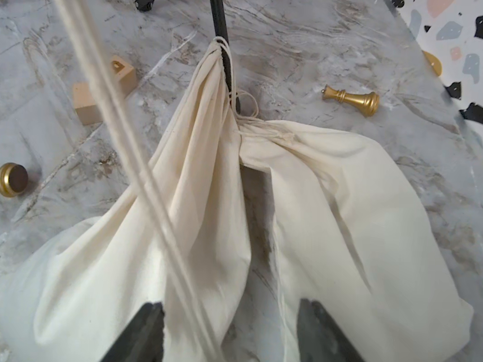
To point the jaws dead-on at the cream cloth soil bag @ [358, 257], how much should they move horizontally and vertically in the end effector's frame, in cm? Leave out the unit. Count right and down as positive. 9.1, 8.2
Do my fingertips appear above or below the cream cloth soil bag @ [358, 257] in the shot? below
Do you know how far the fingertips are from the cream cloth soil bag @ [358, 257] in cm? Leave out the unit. 16.1
